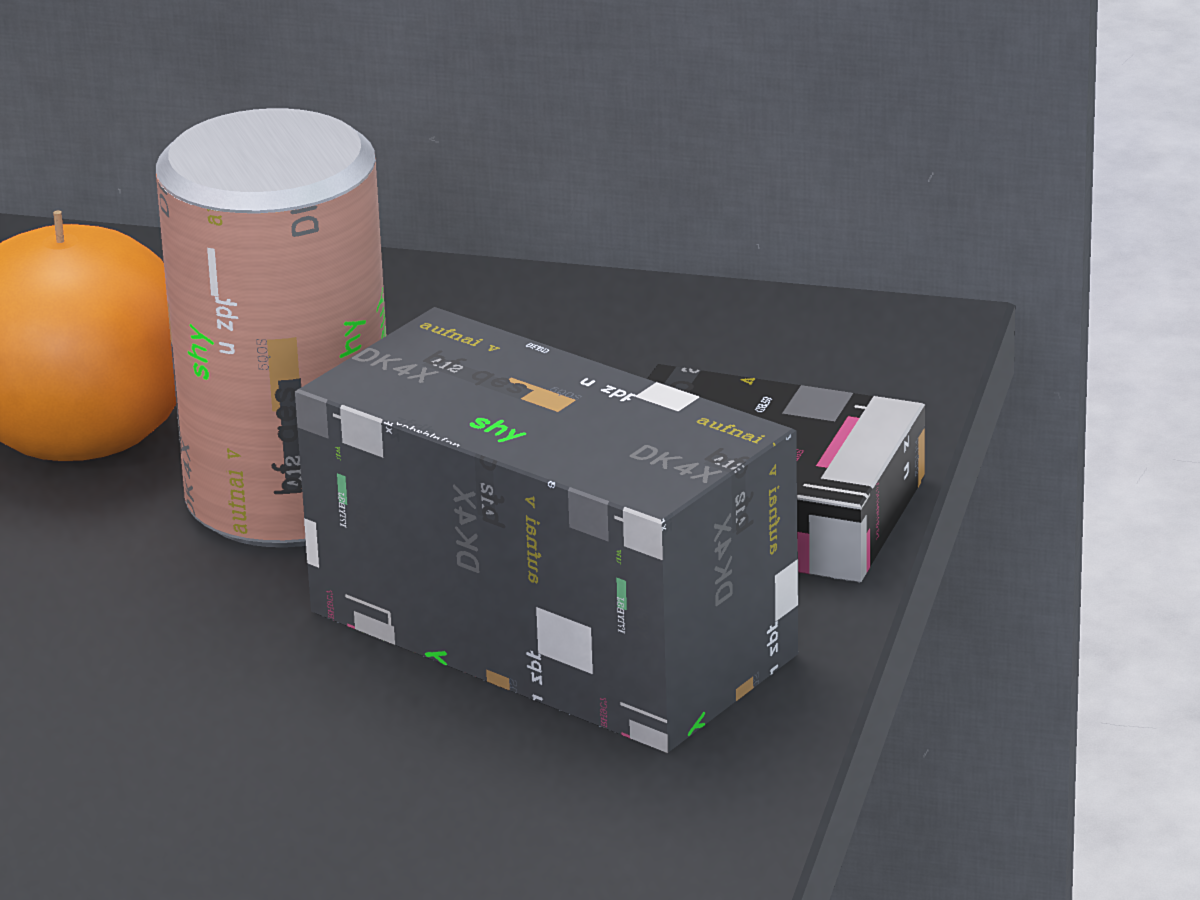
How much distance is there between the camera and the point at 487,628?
1.267 metres

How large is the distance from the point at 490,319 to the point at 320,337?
0.559ft

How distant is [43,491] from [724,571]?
257 mm

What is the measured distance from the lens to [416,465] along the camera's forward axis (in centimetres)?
125.7

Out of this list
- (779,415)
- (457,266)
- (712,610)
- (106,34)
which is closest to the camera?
(712,610)

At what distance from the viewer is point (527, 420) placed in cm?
125.6

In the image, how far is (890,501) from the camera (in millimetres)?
1338

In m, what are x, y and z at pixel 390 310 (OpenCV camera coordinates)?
(-0.071, -0.047, 1.483)

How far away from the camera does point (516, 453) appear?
123.9cm

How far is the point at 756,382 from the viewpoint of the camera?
137.4 centimetres

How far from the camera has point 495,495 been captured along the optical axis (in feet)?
4.072

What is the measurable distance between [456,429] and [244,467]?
10.5 centimetres

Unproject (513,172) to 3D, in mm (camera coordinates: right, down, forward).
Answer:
(-32, -102, 1604)

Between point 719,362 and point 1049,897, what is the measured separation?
0.356 meters

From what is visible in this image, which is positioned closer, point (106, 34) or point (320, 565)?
point (320, 565)

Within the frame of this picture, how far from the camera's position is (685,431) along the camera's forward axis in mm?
1247
